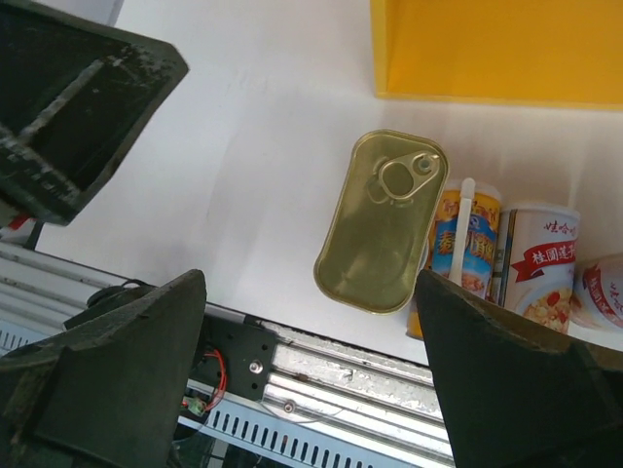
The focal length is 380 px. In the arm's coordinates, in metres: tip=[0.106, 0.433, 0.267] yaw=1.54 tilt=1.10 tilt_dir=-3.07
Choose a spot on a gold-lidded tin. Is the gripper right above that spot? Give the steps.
Gold-lidded tin: pixel (366, 268)
Going straight down, the gripper lands at: (331, 285)
Gap right in the image ≈ 0.019 m
Gap up in the image ≈ 0.010 m
Image right, in the arm's axes = (cos(yaw), sin(yaw)) = (cos(1.54), sin(1.54)) = (0.031, 1.000)
Image up, in the arm's axes = (-sin(yaw), cos(yaw)) = (-1.000, 0.031)
Move = gap right * image right + gap up * image up = 0.019 * (0.031, 1.000) + 0.010 * (-1.000, 0.031) = (-0.009, 0.019) m
Goal = tip + move = (0.106, 0.433) + (-0.009, 0.019) = (0.097, 0.452) m
Distance to move = sqrt((-0.009)^2 + 0.019^2) = 0.021 m
Lined up (within 0.02 m)? 0.021 >= 0.02, so no
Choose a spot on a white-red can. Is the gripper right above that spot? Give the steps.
White-red can: pixel (535, 253)
Going straight down, the gripper lands at: (331, 285)
Gap right in the image ≈ 0.153 m
Gap up in the image ≈ 0.032 m
Image right, in the arm's axes = (cos(yaw), sin(yaw)) = (cos(1.54), sin(1.54)) = (0.031, 1.000)
Image up, in the arm's axes = (-sin(yaw), cos(yaw)) = (-1.000, 0.031)
Move = gap right * image right + gap up * image up = 0.153 * (0.031, 1.000) + 0.032 * (-1.000, 0.031) = (-0.027, 0.154) m
Goal = tip + move = (0.106, 0.433) + (-0.027, 0.154) = (0.079, 0.587) m
Distance to move = sqrt((-0.027)^2 + 0.154^2) = 0.156 m
Lined up (within 0.02 m)? 0.156 >= 0.02, so no
